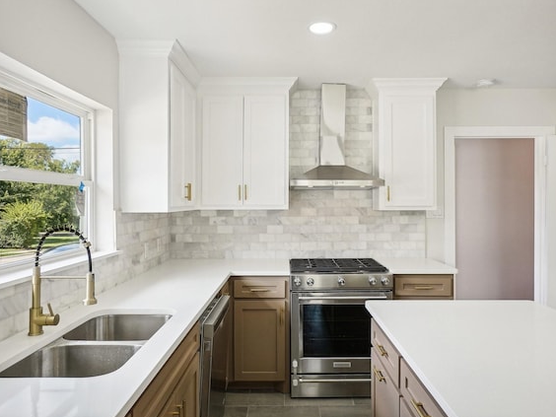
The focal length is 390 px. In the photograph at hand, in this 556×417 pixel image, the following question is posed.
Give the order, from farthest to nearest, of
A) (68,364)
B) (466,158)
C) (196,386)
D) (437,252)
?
(466,158)
(437,252)
(196,386)
(68,364)

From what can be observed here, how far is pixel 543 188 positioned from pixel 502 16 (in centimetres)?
194

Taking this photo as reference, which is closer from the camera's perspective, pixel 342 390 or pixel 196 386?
pixel 196 386

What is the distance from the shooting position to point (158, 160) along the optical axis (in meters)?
2.54

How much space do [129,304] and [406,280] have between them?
1.96 metres

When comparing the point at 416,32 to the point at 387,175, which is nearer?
the point at 416,32

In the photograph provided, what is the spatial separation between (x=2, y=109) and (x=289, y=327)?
2188mm

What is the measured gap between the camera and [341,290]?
2835 mm

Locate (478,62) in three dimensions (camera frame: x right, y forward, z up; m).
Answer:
(1.46, 2.75, 1.06)

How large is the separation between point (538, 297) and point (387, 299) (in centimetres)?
166

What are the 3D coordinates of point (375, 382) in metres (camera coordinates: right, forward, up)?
(0.48, 1.89, -0.86)

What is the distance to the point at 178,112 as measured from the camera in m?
2.76

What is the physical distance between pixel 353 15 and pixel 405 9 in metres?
0.27

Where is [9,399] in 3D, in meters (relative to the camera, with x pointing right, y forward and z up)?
(-0.73, 1.07, -0.52)

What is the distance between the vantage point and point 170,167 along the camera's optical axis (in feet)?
8.45

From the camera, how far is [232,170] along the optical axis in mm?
3230

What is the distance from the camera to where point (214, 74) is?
122 inches

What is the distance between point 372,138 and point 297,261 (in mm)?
1310

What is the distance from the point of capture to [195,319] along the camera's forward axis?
1.80 metres

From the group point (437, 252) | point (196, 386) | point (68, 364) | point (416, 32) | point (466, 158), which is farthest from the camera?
point (466, 158)

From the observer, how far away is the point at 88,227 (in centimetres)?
234

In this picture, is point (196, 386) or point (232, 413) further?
point (232, 413)

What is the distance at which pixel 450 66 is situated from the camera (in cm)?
284
